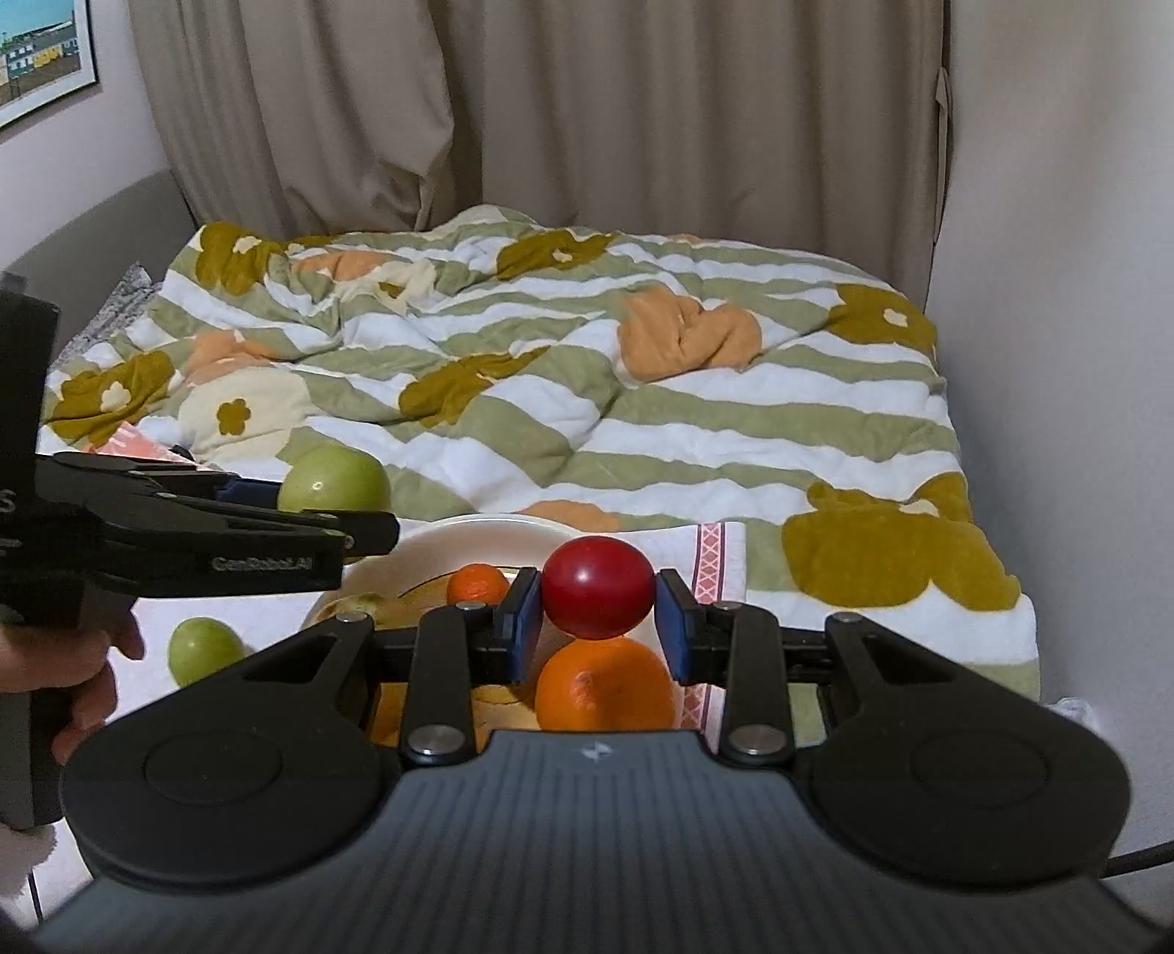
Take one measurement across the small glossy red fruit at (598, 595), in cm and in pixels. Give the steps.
Physical span ≈ 2.8 cm
Edges: (593, 535), (603, 640)
Span in pixels = √((603 − 593)² + (640 − 535)²) = 105 px
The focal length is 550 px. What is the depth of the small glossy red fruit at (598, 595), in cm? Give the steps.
Depth = focal length × physical span ÷ span in pixels = 550 × 2.8 ÷ 105 = 14.7 cm
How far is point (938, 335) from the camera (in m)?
0.97
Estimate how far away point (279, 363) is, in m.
0.88
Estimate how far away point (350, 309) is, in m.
0.91
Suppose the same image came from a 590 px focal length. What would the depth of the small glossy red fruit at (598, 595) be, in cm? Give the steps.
Depth = focal length × physical span ÷ span in pixels = 590 × 2.8 ÷ 105 = 15.7 cm
